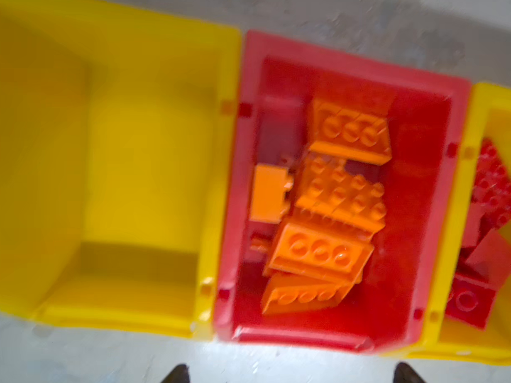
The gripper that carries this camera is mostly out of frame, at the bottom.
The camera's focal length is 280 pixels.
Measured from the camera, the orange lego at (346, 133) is 193 mm away.
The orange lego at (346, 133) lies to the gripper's right.
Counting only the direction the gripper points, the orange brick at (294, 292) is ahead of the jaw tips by 92 mm.
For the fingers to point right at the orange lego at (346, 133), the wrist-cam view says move up.
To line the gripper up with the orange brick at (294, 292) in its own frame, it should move 4 mm to the right and 46 mm down.
